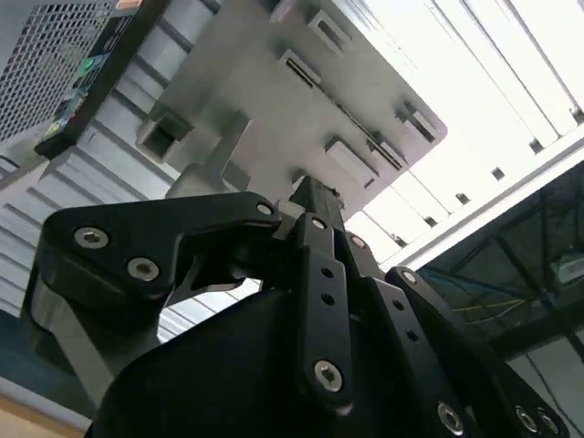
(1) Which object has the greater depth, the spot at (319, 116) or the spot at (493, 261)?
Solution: spot at (493, 261)
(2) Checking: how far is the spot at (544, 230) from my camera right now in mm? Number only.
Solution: 1286
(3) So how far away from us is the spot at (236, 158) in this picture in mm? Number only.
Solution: 349
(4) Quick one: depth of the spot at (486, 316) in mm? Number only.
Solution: 1527
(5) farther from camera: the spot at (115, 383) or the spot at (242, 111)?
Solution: spot at (242, 111)
